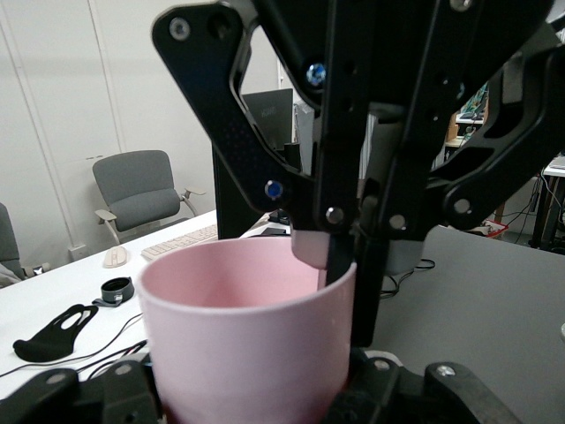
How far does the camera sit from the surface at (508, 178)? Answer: Maybe 11.1cm.
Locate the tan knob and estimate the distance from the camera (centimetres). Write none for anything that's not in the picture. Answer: none
